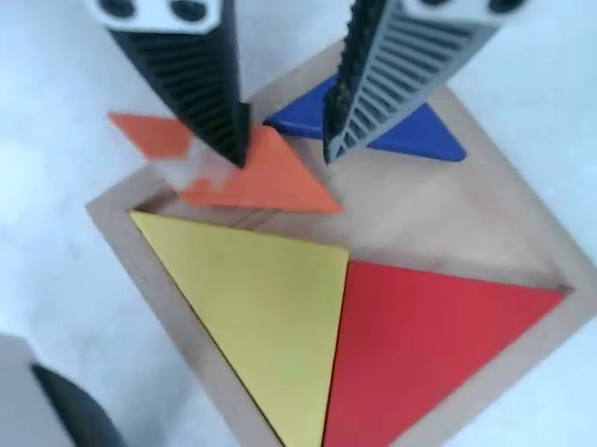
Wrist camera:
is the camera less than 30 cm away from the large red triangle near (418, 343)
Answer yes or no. Yes
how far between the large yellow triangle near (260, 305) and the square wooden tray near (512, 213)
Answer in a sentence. I'd say 9.1 cm.
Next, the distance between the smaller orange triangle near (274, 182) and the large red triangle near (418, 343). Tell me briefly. About 6.8 cm.
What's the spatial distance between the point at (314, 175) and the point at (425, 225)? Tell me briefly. Best guess: 4.2 cm.
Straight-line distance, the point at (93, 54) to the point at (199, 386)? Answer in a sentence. It's about 11.8 cm.
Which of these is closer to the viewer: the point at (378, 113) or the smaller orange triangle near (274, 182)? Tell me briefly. The point at (378, 113), it seems.
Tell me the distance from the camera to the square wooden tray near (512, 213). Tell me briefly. About 14.5 cm.
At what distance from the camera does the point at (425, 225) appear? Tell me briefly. Maybe 14.4 cm.
